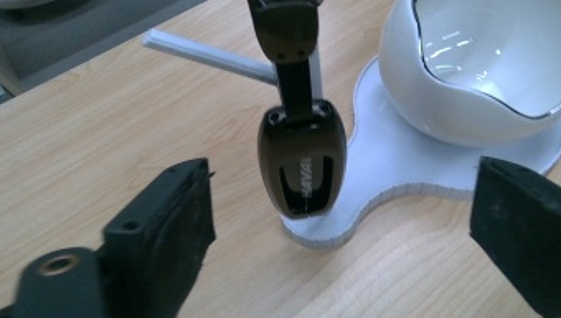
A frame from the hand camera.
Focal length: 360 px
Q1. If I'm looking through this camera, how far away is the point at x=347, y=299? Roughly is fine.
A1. Its depth is about 0.23 m.

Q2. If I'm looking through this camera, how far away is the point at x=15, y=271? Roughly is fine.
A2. Its depth is about 0.27 m.

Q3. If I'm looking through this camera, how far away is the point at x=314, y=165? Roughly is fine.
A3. Its depth is about 0.17 m.

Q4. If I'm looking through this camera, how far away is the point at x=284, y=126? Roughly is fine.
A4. Its depth is about 0.15 m.

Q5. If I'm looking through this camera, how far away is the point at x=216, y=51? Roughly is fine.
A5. Its depth is about 0.14 m.

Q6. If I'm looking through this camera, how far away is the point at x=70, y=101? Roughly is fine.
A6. Its depth is about 0.37 m.

